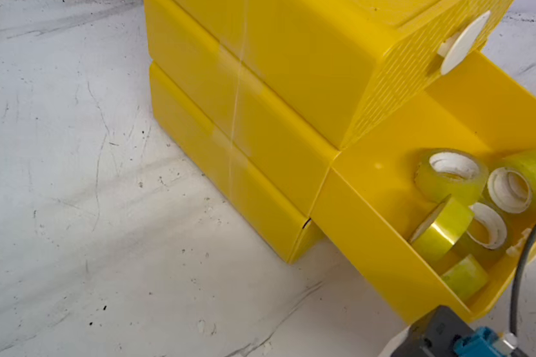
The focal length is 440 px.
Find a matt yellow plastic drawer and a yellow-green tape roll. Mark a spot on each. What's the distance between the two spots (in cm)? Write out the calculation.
Matt yellow plastic drawer: pixel (284, 227), depth ≈ 35.1 cm
Yellow-green tape roll: pixel (451, 174), depth ≈ 34.5 cm
Offset across the image ≈ 13.9 cm
Depth offset = 35.1 - 34.5 = 0.6 cm
Total distance = √(offset across the image² + depth offset²) = √(13.9² + 0.6²) = 13.9 cm
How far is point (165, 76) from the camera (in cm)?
38.6
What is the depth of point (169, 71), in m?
0.373
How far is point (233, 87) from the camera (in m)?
0.308
